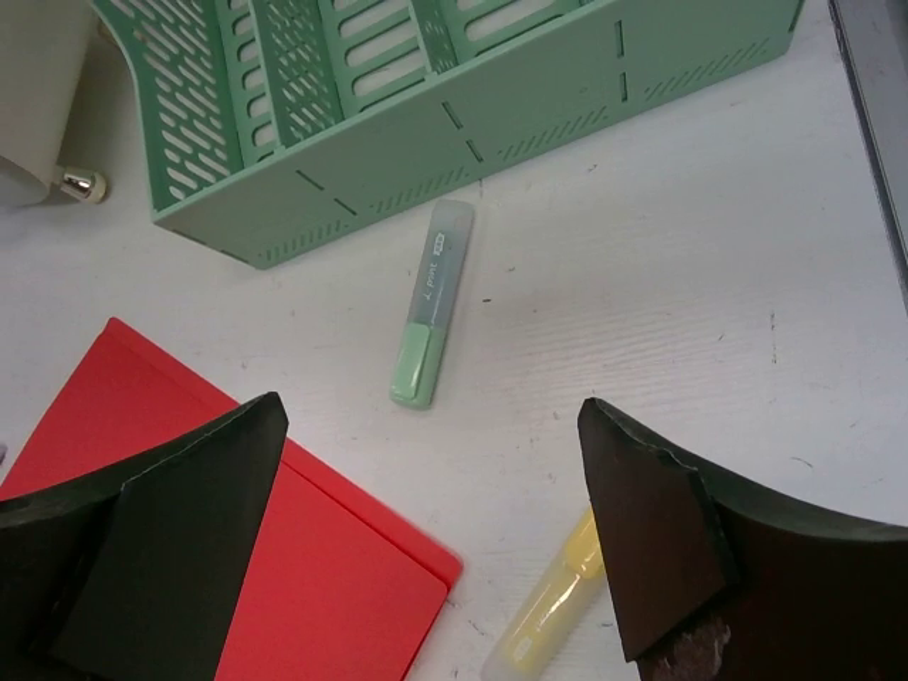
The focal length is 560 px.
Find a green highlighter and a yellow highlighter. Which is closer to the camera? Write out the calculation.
Green highlighter: at (430, 305), depth ≈ 30.5 cm
Yellow highlighter: at (546, 610), depth ≈ 26.4 cm
Comparison: 26.4 < 30.5
Answer: yellow highlighter
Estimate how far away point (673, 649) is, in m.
0.089
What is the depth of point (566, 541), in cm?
27.2
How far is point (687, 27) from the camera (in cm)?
23.9
